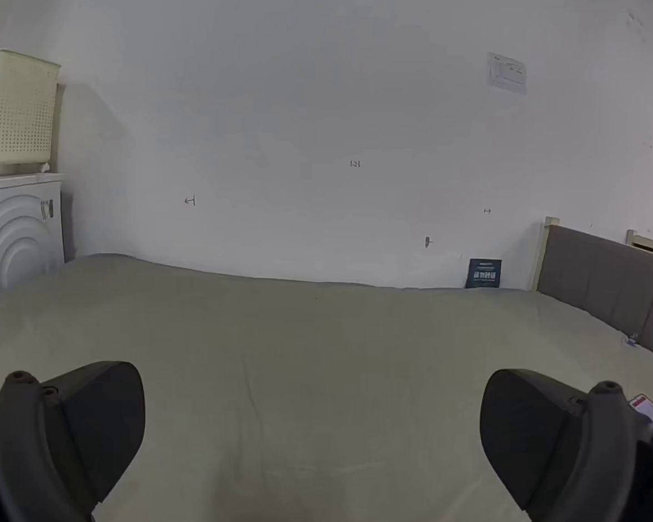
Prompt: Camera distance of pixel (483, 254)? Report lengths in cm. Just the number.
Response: 130.3

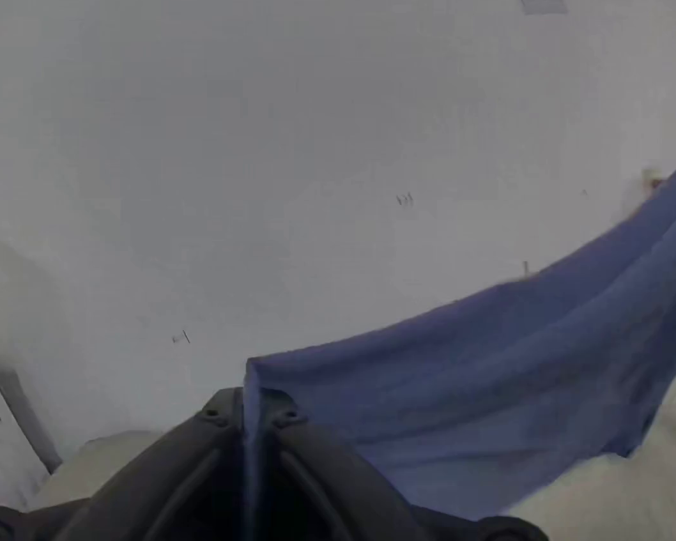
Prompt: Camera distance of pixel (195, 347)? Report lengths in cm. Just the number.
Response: 87.4

